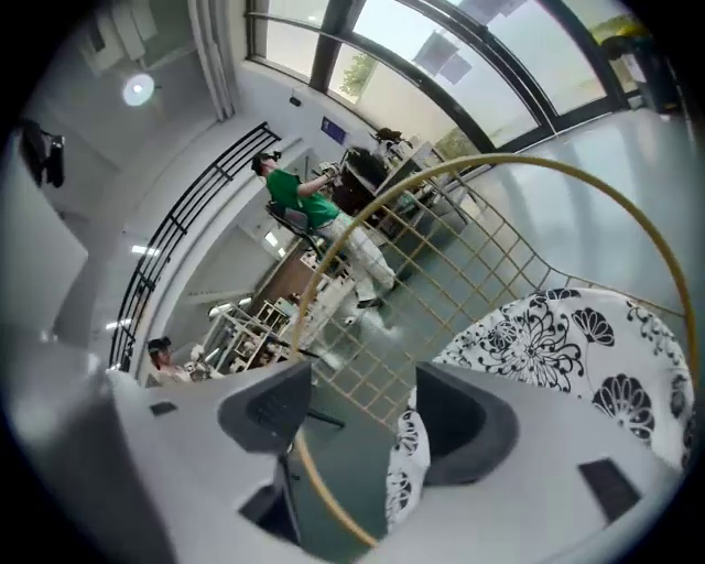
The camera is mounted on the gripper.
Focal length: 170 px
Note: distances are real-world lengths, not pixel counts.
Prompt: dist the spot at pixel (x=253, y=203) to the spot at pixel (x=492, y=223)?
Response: 324.8 centimeters.

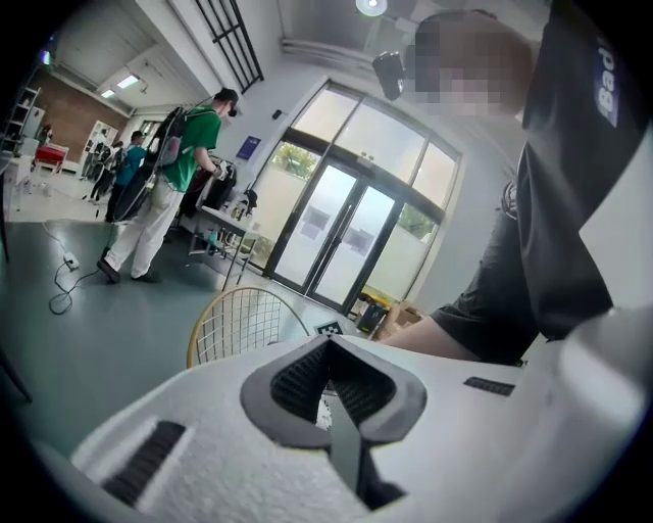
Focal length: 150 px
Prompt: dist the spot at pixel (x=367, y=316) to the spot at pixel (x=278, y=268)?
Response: 169.6 centimeters.

